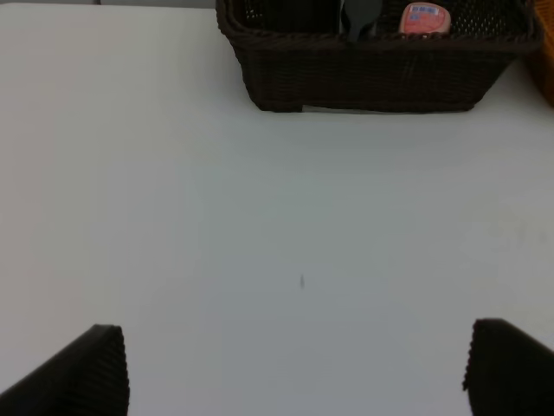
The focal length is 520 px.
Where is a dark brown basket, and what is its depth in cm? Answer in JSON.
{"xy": [391, 71], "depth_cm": 46.6}
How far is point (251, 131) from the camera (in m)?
0.497
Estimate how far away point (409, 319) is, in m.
0.387
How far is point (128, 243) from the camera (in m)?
0.413
